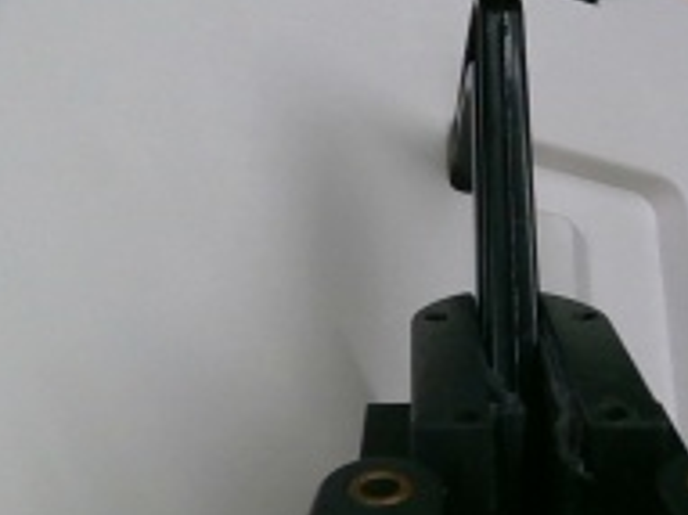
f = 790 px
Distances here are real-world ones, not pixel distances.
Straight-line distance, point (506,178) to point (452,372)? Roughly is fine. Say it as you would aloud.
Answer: Three centimetres.
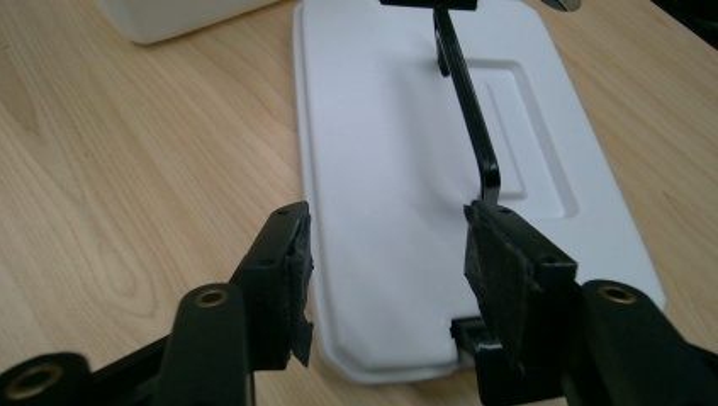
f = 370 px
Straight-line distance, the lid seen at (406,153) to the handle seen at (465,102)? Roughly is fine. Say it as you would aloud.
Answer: Four centimetres.
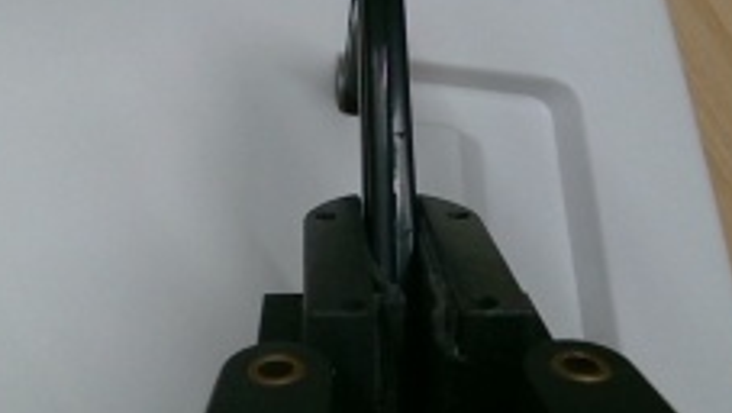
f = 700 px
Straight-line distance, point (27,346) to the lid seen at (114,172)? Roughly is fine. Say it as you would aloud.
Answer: Four centimetres.
